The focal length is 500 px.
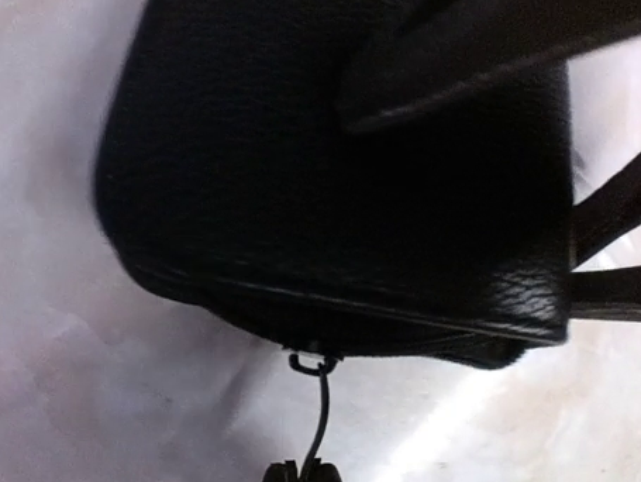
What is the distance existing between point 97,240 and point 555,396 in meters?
0.128

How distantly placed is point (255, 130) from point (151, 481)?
78 millimetres

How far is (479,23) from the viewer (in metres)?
0.061

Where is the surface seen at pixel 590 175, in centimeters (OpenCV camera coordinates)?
(8.8, -2.1, 14.5)

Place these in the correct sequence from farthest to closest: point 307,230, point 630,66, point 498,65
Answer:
point 630,66
point 307,230
point 498,65

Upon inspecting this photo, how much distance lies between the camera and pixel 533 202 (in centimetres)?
9.9

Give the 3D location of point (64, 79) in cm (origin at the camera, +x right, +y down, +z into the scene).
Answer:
(-6.2, -3.9, 10.6)

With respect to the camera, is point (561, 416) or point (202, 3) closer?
point (202, 3)

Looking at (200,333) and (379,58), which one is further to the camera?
(200,333)

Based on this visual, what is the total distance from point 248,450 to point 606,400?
0.362 feet

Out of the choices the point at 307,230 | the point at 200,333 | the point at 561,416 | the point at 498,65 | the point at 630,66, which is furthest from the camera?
the point at 630,66

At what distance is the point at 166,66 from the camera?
0.081 m

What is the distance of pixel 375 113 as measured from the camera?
0.265 ft

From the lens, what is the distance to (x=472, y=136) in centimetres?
9.6

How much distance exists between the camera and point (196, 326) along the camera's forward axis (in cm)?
10.6

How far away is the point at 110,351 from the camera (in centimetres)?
10.0

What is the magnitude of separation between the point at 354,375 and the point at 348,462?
0.84 inches

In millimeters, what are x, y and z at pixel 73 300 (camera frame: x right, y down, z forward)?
(-54, 13, 99)

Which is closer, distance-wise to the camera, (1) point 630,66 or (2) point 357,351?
(2) point 357,351

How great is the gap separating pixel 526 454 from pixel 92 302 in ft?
0.393

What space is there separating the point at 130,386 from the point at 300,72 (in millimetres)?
74

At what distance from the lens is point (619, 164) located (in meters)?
0.151

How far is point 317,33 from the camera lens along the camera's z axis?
0.089 m
